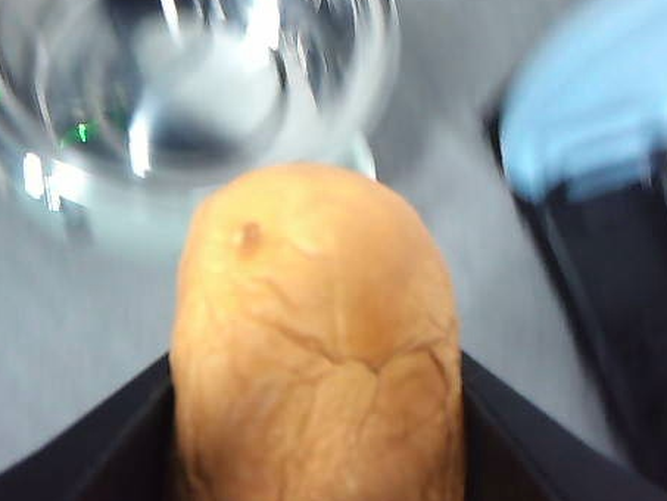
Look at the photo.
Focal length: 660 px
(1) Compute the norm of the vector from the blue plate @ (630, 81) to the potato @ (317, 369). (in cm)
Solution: 44.7 centimeters
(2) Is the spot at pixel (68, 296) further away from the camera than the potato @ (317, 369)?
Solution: Yes
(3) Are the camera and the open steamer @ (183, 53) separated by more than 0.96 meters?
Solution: No
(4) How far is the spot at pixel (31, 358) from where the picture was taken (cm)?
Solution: The camera is 42.6 centimeters from the spot at pixel (31, 358).
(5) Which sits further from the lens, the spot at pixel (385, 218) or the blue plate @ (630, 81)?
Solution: The more distant is the blue plate @ (630, 81).
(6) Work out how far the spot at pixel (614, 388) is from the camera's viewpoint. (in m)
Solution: Around 0.476 meters.
